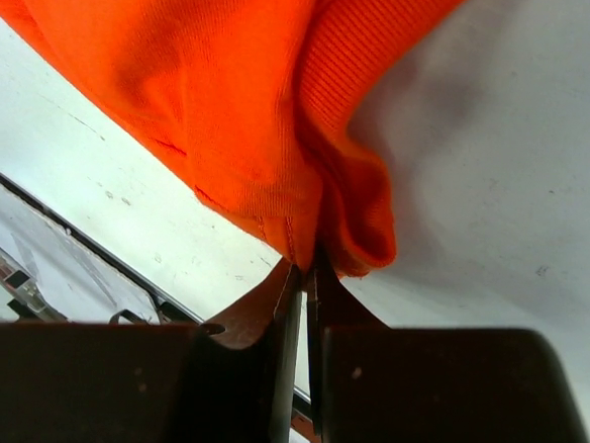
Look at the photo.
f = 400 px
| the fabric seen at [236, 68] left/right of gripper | left |
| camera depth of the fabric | 9.1cm |
